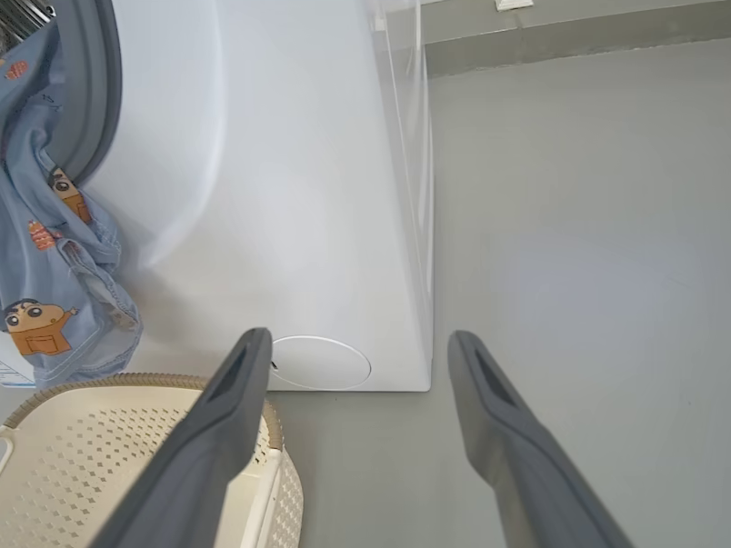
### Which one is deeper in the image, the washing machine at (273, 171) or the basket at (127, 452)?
The basket.

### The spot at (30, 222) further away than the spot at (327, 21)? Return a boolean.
True

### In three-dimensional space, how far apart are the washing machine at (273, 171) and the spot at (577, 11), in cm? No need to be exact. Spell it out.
Eighty-five centimetres.

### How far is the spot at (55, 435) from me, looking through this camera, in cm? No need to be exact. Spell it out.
Forty-one centimetres.

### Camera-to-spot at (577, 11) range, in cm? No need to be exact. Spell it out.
Eighty-three centimetres.

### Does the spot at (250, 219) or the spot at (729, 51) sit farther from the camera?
The spot at (729, 51).

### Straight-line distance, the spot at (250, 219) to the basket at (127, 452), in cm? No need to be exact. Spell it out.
Thirty-four centimetres.

